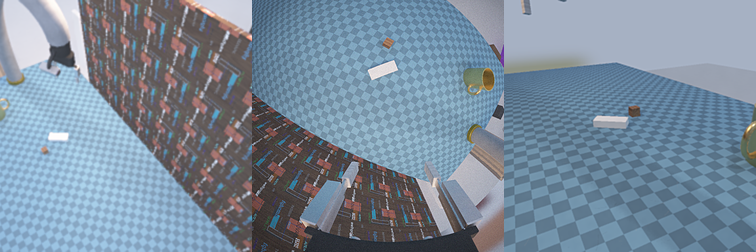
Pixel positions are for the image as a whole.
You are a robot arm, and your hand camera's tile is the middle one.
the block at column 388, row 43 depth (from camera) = 27.8cm
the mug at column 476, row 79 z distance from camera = 27.4cm
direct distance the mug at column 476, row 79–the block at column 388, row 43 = 29.7cm
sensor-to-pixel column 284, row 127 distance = 49.6cm
